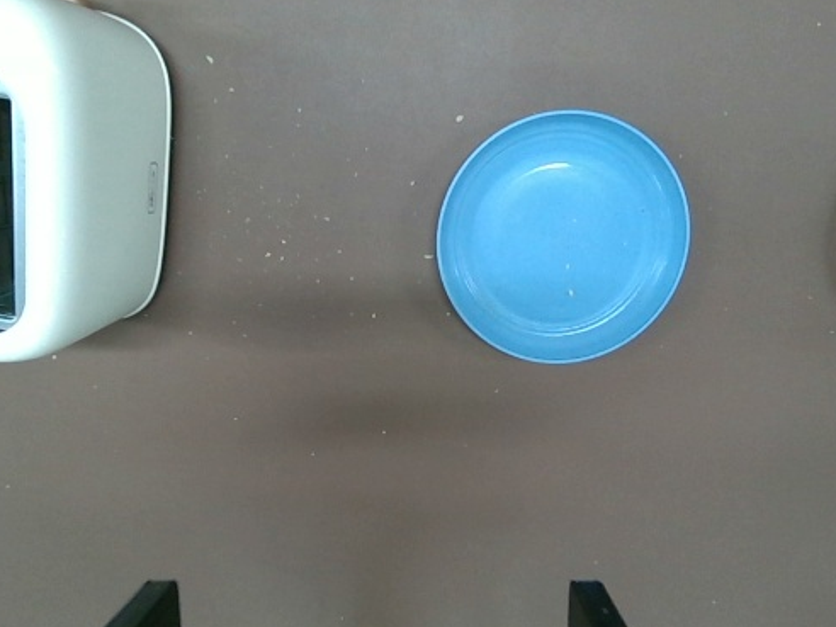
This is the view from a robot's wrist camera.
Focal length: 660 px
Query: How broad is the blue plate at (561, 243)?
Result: 0.198 m.
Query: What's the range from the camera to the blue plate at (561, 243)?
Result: 0.534 m.
